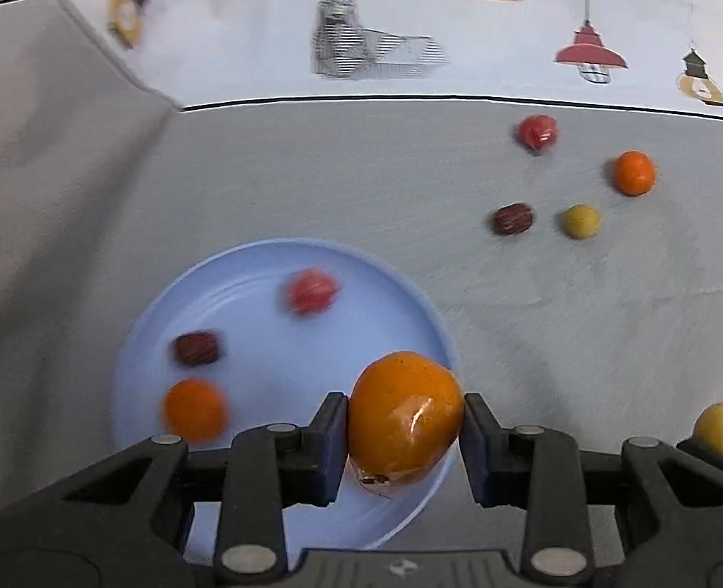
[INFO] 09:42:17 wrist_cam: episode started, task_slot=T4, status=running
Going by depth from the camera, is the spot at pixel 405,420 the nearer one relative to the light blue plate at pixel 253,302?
Yes.
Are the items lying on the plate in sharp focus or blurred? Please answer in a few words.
Somewhat blurred
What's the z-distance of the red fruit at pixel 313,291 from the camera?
Approx. 31.5 centimeters.
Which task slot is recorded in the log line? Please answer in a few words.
Task slot T4
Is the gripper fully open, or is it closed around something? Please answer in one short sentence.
The gripper is closed around an orange object.
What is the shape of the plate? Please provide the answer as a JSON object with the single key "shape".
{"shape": "round"}
